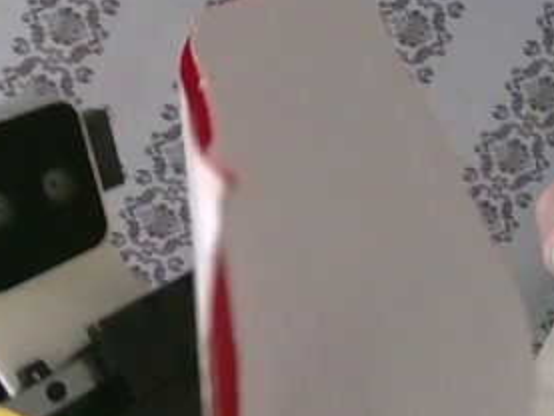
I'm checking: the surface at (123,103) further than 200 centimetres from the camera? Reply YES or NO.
NO.
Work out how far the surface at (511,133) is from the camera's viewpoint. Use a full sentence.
The surface at (511,133) has a depth from the camera of 73.1 centimetres.
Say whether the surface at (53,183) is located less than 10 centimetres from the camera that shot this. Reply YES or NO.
NO.
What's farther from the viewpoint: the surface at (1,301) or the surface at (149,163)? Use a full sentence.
Comparing the surface at (1,301) with the surface at (149,163), the object at greater depth is the surface at (149,163).
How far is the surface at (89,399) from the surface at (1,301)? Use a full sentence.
Measured in 3D, the distance from the surface at (89,399) to the surface at (1,301) is 3.5 centimetres.
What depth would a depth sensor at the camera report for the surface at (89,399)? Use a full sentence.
The surface at (89,399) is at a depth of 20.9 centimetres.
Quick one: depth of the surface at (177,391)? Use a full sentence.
The range from the camera to the surface at (177,391) is 21.6 centimetres.
